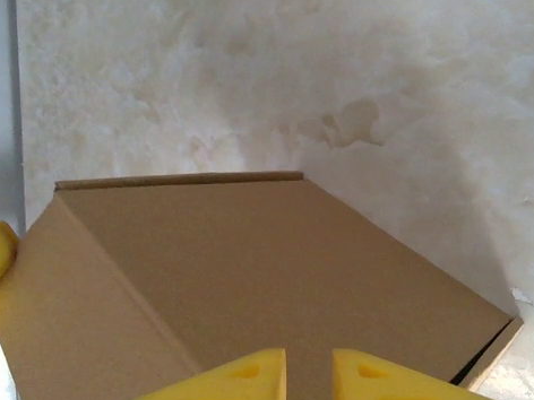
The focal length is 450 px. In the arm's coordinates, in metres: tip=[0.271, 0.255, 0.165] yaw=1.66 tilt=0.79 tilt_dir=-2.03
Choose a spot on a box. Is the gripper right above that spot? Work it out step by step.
Box: at (146, 281)
Where the gripper would land: (516, 259)
Offset right in the picture ≈ -0.070 m
Offset up in the picture ≈ 0.007 m (measured in the arm's xy plane; from this camera angle, the point appears below the landing spot)
Picture right, in the arm's axes = (cos(yaw), sin(yaw)) = (cos(1.66), sin(1.66)) = (-0.089, 0.996)
Picture up, in the arm's axes = (-sin(yaw), cos(yaw)) = (-0.996, -0.089)
Move = offset right × picture right + offset up × picture up = -0.070 × (-0.089, 0.996) + 0.007 × (-0.996, -0.089) = (-0.001, -0.070) m
Goal = tip + move = (0.271, 0.255) + (-0.001, -0.070) = (0.270, 0.185) m
Distance to move = √((-0.001)² + (-0.070)²) = 0.070 m
Lined up (within 0.02 m)? 0.070 ≥ 0.02, so no
